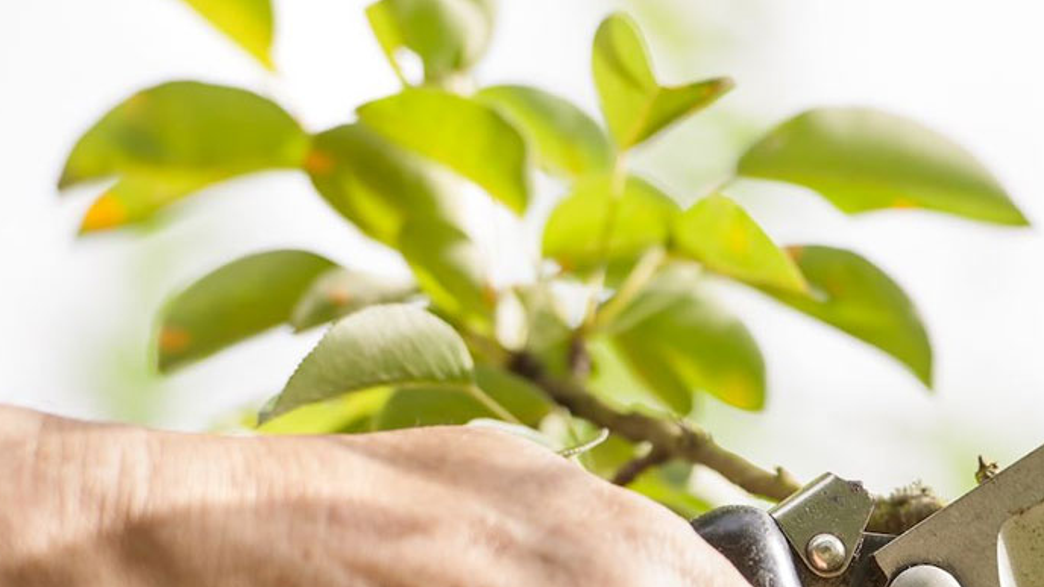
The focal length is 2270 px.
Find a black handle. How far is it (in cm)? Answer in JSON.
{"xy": [771, 583], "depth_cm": 38.4}
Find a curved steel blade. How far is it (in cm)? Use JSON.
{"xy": [1025, 542], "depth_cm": 40.0}
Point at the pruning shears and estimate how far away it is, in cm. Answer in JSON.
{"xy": [979, 577], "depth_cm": 40.3}
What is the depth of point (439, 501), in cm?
35.0
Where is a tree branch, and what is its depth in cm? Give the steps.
Location: (647, 428)
Endpoints: (477, 343), (795, 490)
Size in pixels = √((795 − 477)² + (490 − 343)²) = 350 px
Physical size ≈ 7.2 cm
Distance from the camera = focal length × physical size / size in pixels = 2270 × 7.2 / 350 = 46.7 cm
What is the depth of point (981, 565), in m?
0.403
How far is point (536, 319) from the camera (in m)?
0.500
